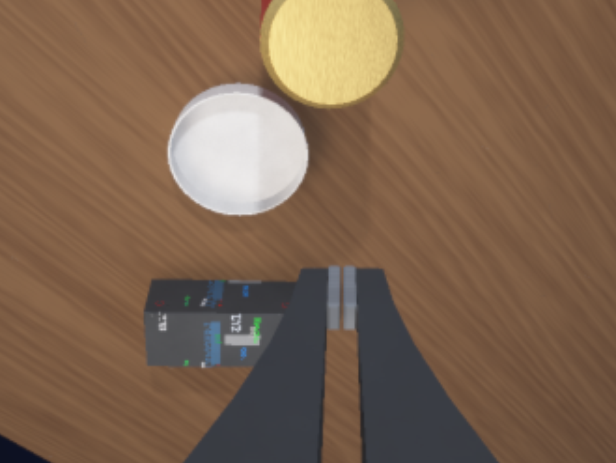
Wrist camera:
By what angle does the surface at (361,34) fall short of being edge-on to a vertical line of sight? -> 90°
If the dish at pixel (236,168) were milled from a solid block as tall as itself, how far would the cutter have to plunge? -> 13 millimeters
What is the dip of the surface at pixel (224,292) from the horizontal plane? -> 90°
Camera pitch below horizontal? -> 55°
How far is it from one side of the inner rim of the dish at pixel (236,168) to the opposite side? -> 91 millimeters
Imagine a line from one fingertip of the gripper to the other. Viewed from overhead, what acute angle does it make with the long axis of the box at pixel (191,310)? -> 6°
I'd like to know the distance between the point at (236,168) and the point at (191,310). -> 111 millimeters
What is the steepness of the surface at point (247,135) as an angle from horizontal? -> 0°
